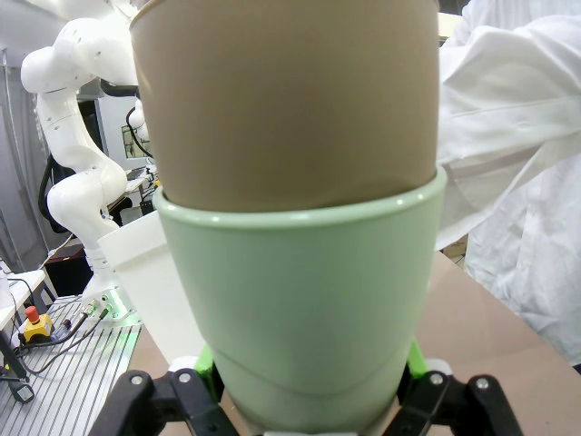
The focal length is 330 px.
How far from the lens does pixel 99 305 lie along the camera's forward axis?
0.76 meters

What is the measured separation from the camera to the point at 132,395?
0.08 metres

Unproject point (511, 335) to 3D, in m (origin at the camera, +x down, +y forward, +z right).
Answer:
(0.154, 0.377, 0.319)

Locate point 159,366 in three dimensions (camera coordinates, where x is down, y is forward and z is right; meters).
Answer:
(0.207, 0.433, -0.198)

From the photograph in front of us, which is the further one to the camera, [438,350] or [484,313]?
[484,313]

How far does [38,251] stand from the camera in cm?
370.2

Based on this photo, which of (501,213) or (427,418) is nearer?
(427,418)

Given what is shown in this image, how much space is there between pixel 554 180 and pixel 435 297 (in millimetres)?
316

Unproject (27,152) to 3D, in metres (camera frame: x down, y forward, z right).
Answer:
(-1.048, 3.327, -3.594)

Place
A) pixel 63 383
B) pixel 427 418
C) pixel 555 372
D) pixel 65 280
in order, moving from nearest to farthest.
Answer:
1. pixel 427 418
2. pixel 555 372
3. pixel 63 383
4. pixel 65 280

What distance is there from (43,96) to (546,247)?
1117 mm

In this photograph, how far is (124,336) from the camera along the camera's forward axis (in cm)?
72.0

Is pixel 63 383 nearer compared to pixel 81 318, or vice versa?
pixel 63 383

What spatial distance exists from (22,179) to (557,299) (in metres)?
5.05

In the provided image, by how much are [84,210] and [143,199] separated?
168.5 centimetres

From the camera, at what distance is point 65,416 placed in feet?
1.53

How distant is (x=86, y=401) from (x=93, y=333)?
0.25 metres

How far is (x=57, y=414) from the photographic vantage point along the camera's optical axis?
469 millimetres

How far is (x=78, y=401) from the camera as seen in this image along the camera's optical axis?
51.1 cm

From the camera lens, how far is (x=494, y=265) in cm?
61.3

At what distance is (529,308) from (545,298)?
1.72 inches

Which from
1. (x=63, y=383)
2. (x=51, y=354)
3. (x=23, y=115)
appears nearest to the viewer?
(x=63, y=383)

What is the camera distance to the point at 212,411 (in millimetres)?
78
